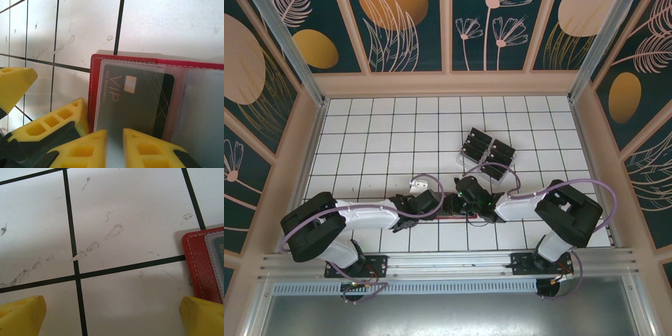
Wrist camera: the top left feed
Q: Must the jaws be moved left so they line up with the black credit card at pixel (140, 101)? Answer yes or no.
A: no
